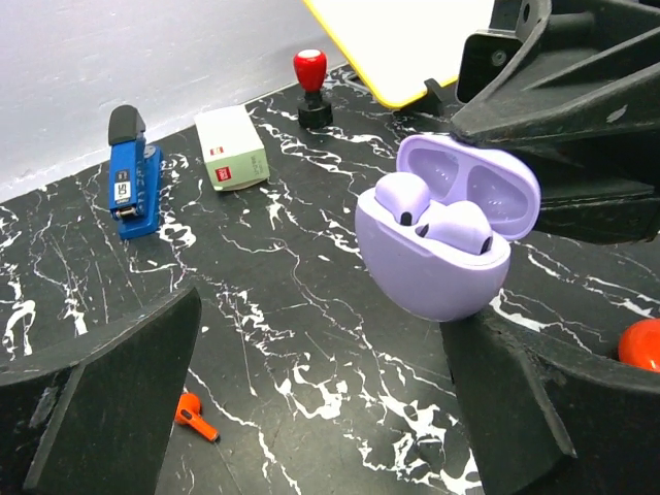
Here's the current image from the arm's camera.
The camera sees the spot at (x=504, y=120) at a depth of 115 mm.
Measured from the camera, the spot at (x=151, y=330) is 108 mm away.
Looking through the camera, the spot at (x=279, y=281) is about 303 mm away.
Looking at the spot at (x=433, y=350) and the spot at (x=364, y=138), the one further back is the spot at (x=364, y=138).
